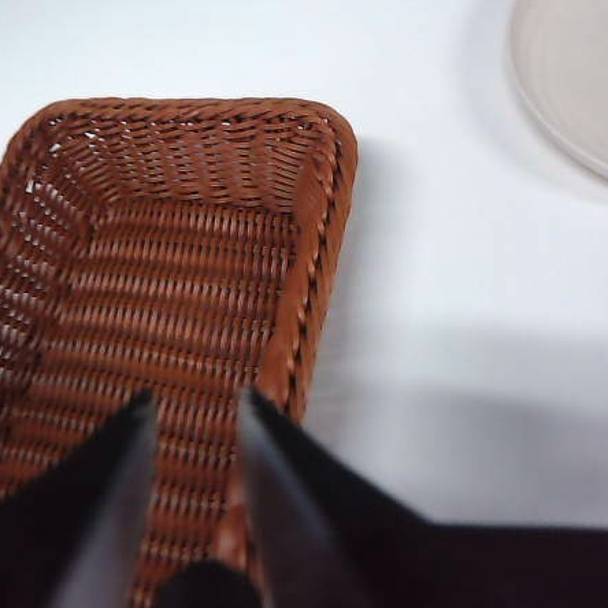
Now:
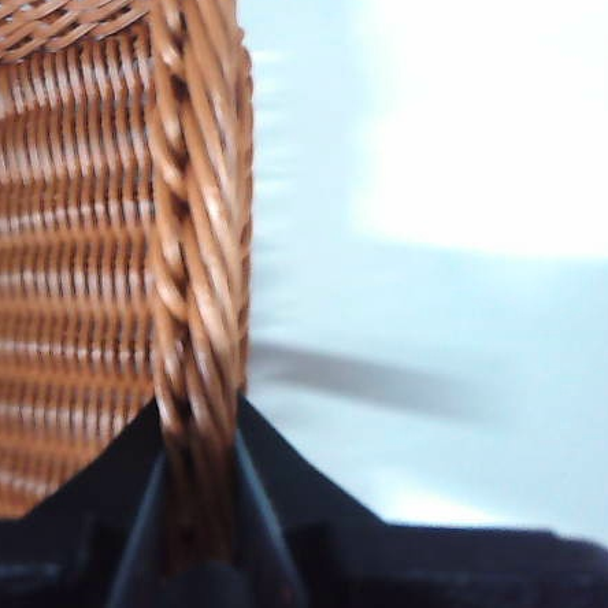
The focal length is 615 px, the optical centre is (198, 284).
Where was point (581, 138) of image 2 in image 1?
[432, 276]
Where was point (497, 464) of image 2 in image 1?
[391, 438]
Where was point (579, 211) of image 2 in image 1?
[432, 310]
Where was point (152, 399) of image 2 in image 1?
moved
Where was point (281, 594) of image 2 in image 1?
on the gripper
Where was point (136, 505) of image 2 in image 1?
on the gripper
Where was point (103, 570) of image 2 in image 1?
on the gripper
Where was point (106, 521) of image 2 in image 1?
on the gripper
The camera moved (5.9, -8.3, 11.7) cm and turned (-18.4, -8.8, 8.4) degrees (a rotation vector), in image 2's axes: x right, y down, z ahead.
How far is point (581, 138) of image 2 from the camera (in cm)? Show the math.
Match in image 1: (432, 276)
Lens distortion: small
Without the rotation = (432, 276) rotated by (18.4, 8.8, -8.4) degrees = (550, 13)
Disparity in y = 13 − 138 = -125 px
Pixels from centre = 13 − 284 = -271 px
Depth = (focal length × move down − pixels from centre × move ahead) ÷ disparity = (615 × (-8.3) − (-271) × 11.7) ÷ (-125) = (-5104.5 − (-3170.7)) ÷ (-125) = -1933.8 ÷ (-125) = 15.5 cm
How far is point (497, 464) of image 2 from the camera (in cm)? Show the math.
Match in image 1: (391, 438)
Lens distortion: small
Without the rotation = (391, 438) rotated by (18.4, 8.8, -8.4) degrees = (503, 203)
Disparity in y = 203 − 464 = -261 px
Pixels from centre = 203 − 284 = -81 px
Depth = (focal length × move down − pixels from centre × move ahead) ÷ disparity = (615 × (-8.3) − (-81) × 11.7) ÷ (-261) = (-5104.5 − (-947.7)) ÷ (-261) = -4156.8 ÷ (-261) = 15.9 cm
